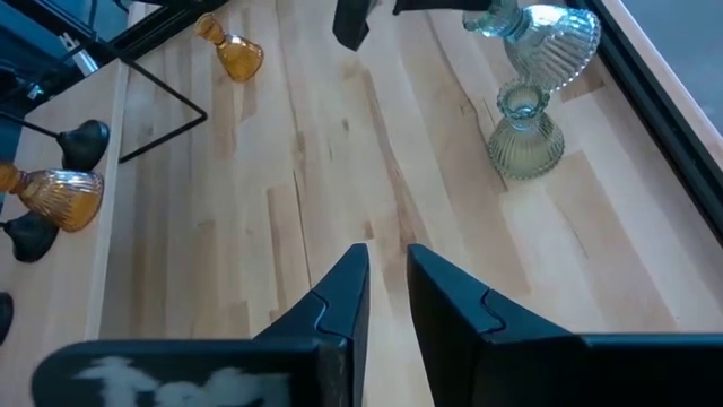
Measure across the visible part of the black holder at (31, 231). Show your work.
Actual span ≈ 4.9 cm
Edges: (24, 215), (42, 256)
Span in the image = √((42 - 24)² + (256 - 215)²) = 45 px
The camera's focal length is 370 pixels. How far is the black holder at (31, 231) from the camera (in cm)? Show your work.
Distance = focal length × actual span / span in the image = 370 × 4.9 / 45 = 40.3 cm
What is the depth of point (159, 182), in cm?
58.6
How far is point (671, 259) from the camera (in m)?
0.290
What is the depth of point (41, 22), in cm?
62.4
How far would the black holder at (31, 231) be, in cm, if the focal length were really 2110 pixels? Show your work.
Distance = focal length × actual span / span in the image = 2110 × 4.9 / 45 = 229.8 cm
